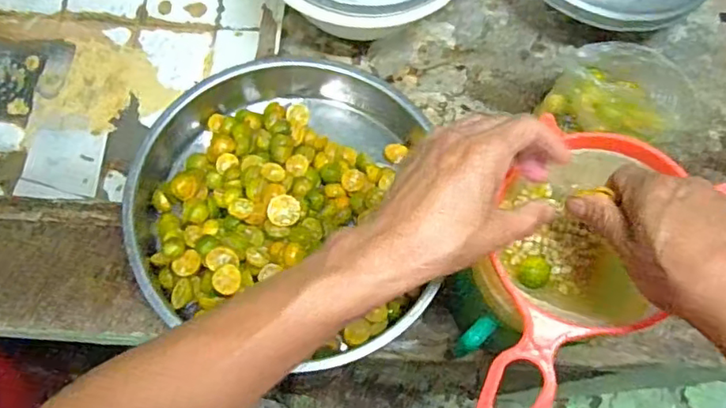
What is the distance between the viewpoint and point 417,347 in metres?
0.586

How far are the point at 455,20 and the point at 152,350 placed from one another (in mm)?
549

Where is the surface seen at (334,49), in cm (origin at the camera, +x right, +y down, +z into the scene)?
(-3.4, -18.7, 70.1)

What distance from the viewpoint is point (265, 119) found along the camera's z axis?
0.633m

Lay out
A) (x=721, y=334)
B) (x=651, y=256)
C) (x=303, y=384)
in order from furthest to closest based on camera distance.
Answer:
(x=303, y=384), (x=651, y=256), (x=721, y=334)

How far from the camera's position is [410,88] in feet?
2.238

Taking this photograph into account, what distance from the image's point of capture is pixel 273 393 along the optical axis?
4.148 feet

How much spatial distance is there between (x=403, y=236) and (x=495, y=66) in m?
0.431

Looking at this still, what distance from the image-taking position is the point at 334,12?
0.610 m

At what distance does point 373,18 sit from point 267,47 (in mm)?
153

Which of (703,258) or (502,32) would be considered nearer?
(703,258)

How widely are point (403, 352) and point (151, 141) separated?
0.327 m

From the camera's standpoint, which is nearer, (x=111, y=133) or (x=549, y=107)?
(x=549, y=107)

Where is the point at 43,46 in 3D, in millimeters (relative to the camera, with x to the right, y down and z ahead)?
(-440, -218, 801)

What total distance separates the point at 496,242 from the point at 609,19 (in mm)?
398

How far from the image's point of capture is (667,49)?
71.5 centimetres

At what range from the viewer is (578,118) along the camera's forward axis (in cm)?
60.7

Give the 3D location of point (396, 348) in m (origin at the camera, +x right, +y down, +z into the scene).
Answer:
(0.034, 0.144, 0.581)

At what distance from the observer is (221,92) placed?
2.108 ft

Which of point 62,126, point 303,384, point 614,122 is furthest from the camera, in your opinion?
point 303,384

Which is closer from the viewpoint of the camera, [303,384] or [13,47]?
[13,47]

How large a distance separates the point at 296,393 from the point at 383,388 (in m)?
0.193

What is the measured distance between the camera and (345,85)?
24.38 inches
